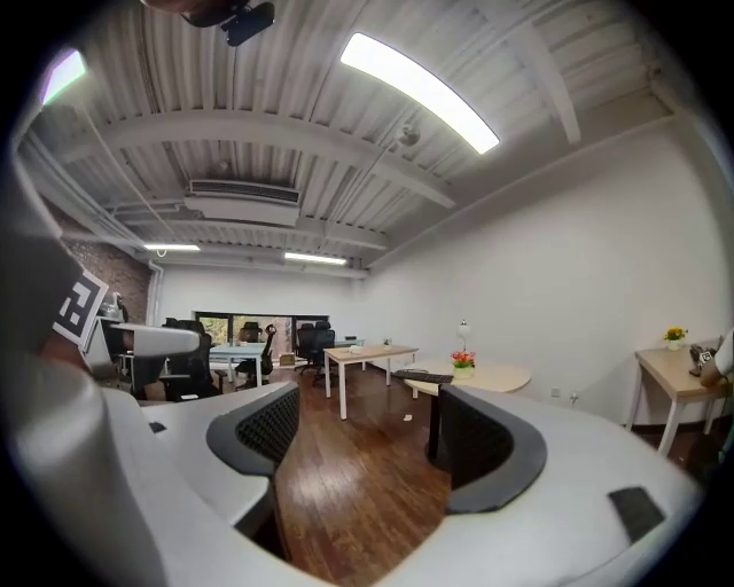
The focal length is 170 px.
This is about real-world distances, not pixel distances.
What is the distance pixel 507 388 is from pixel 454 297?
5.566 feet

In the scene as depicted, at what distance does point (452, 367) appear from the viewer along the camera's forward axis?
1367mm

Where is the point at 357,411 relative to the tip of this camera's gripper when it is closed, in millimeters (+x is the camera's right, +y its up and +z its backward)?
(-146, -1496, -1934)

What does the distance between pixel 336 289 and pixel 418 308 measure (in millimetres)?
2890

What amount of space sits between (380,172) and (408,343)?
281.0 centimetres

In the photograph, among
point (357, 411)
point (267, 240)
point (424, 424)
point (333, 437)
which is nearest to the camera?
point (333, 437)

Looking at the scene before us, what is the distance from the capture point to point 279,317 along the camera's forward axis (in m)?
4.411

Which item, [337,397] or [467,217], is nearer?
[467,217]

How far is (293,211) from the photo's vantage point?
7.334 ft

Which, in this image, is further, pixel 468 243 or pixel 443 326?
pixel 443 326

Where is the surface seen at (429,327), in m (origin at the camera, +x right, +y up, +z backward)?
(1.010, -0.549, -2.766)

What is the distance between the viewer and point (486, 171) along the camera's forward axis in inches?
66.46

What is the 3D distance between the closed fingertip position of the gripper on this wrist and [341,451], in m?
1.785

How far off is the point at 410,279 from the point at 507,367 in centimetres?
230.1

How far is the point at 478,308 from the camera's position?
2.016m

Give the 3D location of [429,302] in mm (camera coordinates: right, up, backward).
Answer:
(1009, -128, -2783)

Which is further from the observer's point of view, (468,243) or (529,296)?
(468,243)

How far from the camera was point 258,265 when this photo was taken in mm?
3563

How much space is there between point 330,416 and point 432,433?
4.349 ft

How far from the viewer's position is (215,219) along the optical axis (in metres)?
2.172

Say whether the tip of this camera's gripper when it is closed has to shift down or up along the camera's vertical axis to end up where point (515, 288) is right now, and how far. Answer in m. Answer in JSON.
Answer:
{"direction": "up", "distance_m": 0.122}

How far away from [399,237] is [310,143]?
94.88 inches

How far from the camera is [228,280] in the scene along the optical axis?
3.880 meters

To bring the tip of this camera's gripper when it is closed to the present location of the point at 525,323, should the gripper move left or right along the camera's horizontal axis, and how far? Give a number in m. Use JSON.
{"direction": "right", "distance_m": 1.712}

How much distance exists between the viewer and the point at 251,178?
1.850 metres

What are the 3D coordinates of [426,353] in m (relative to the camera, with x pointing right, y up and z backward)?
(0.976, -1.012, -2.785)

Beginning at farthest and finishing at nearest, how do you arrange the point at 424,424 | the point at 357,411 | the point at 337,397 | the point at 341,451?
1. the point at 337,397
2. the point at 357,411
3. the point at 424,424
4. the point at 341,451
